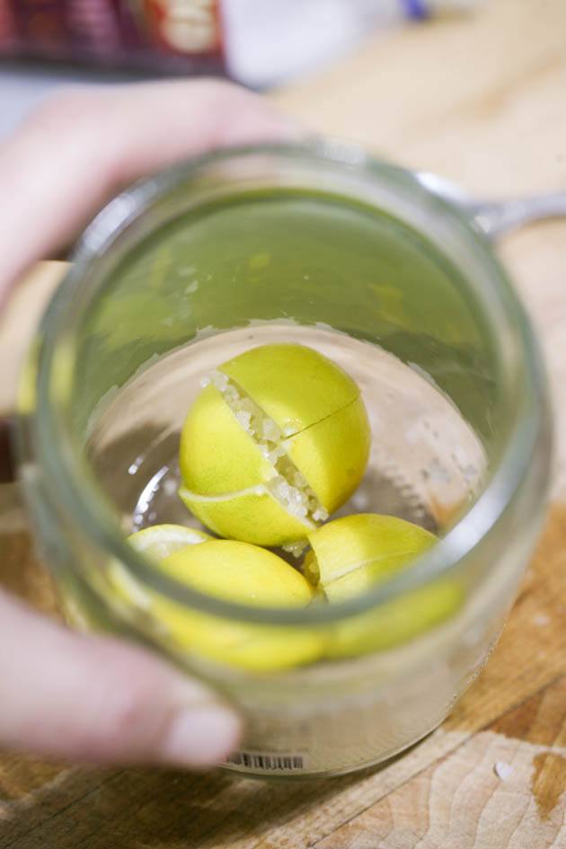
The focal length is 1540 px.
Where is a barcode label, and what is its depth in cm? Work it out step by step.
Pixel: (268, 761)
Edge pixels: (227, 759), (305, 764)
Size in the image = sqrt((305 - 227)^2 + (764 - 759)^2) = 78 px
Real size: about 1.8 cm
Distance = focal length * real size / size in the image = 1540 * 1.8 / 78 = 35.5 cm
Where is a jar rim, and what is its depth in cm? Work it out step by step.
Pixel: (92, 495)
Edge pixels: (38, 376), (541, 420)
Size in the image = sqrt((541 - 38)^2 + (420 - 376)^2) = 505 px
Real size: about 10.1 cm
Distance = focal length * real size / size in the image = 1540 * 10.1 / 505 = 30.8 cm
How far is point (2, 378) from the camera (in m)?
0.457
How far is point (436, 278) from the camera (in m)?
0.346
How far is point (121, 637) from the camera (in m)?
0.315
